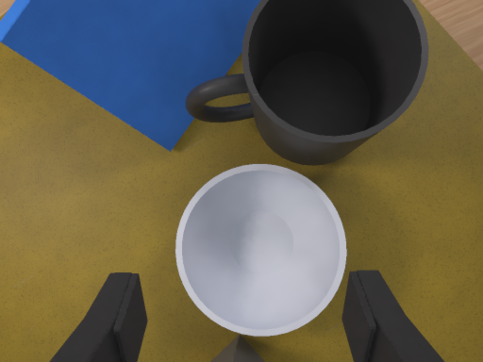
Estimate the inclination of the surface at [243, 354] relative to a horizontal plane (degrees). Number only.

90

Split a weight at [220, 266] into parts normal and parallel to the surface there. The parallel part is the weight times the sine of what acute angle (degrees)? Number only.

43

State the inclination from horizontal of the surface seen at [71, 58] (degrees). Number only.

61

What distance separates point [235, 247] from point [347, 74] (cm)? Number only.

14.2

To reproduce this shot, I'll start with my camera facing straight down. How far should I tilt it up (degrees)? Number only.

6

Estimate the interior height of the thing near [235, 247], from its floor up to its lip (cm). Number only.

3.7

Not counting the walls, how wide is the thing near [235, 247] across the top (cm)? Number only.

9.3

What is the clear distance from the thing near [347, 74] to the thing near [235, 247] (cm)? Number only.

0.9

